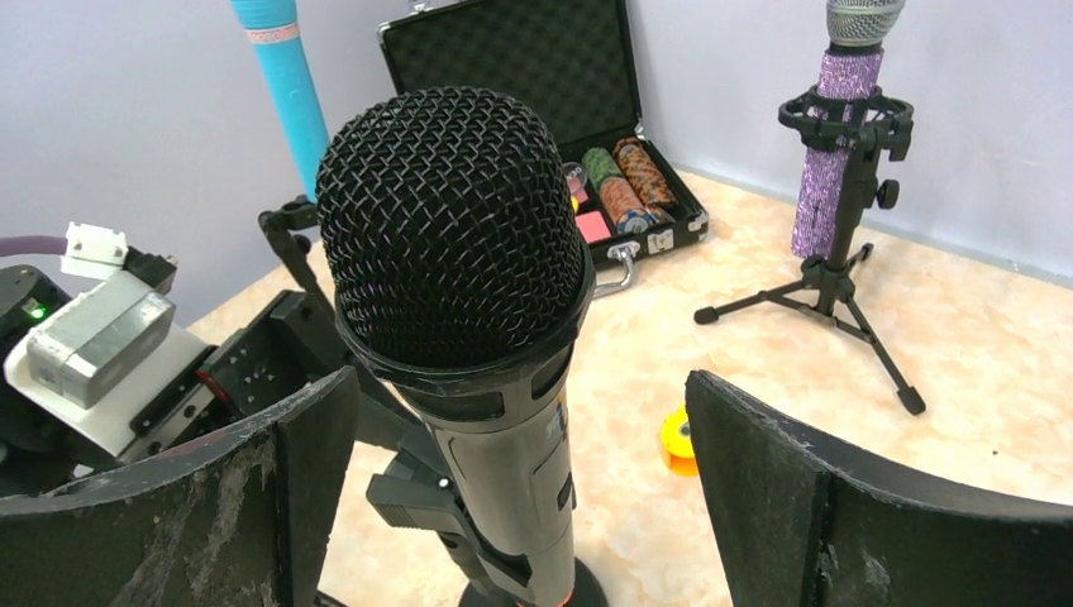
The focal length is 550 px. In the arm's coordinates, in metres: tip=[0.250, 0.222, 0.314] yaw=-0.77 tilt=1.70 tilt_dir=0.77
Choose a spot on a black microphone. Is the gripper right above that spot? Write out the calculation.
Black microphone: pixel (449, 228)
Where the gripper would land: (522, 382)
Error right in the picture ≈ 0.000 m
Error up in the picture ≈ -0.018 m (as if seen from straight overhead; perspective puts the point's pixel above the landing spot)
Picture right, in the arm's axes = (cos(yaw), sin(yaw)) = (cos(-0.77), sin(-0.77)) = (0.718, -0.696)
Picture up, in the arm's axes = (-sin(yaw), cos(yaw)) = (0.696, 0.718)
Move = error right · picture right + error up · picture up = 0.000 · (0.718, -0.696) + (-0.018) · (0.696, 0.718) = (-0.013, -0.013) m
Target = tip + move = (0.250, 0.222) + (-0.013, -0.013) = (0.237, 0.209) m
Length of the move = √((-0.013)² + (-0.013)²) = 0.018 m
Lined up (within 0.02 m)? 0.018 < 0.02, so yes
